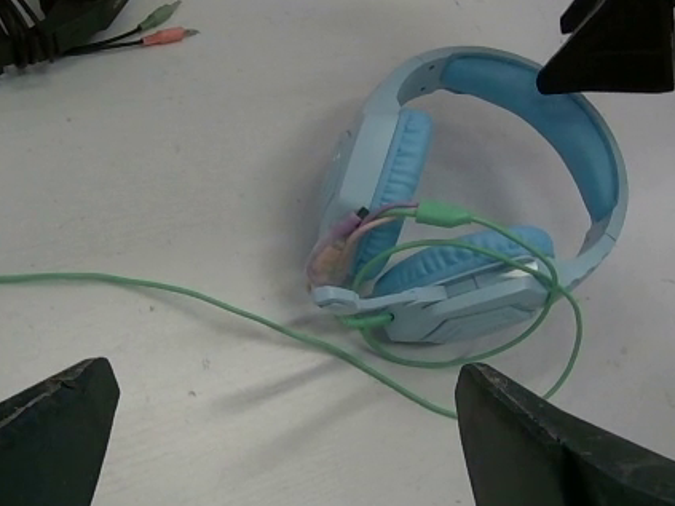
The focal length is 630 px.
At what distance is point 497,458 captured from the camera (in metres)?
0.118

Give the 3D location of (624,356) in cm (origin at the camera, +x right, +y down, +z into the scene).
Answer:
(22.5, 8.2, 49.5)

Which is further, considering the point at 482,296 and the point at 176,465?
the point at 482,296

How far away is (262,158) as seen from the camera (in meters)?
0.446

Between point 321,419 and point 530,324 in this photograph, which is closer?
point 321,419

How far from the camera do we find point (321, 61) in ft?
1.694

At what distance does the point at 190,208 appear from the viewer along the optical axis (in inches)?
15.88

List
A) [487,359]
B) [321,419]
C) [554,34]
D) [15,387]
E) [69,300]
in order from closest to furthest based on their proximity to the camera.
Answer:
[15,387], [69,300], [321,419], [487,359], [554,34]

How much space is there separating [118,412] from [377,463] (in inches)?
6.07

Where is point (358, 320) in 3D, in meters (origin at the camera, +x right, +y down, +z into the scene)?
(0.012, 0.040, 0.374)

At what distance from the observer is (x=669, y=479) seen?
78 mm

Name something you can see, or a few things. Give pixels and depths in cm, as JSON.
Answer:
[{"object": "table", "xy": [47, 281], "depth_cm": 34.4}]

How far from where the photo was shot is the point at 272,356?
377mm

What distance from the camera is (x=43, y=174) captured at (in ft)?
1.227

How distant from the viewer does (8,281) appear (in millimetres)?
334

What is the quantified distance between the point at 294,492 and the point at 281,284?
0.130 metres

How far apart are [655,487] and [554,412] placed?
3.5 centimetres

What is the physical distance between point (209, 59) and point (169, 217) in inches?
5.62
